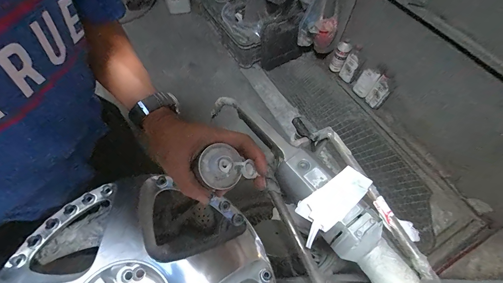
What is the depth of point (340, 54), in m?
1.500
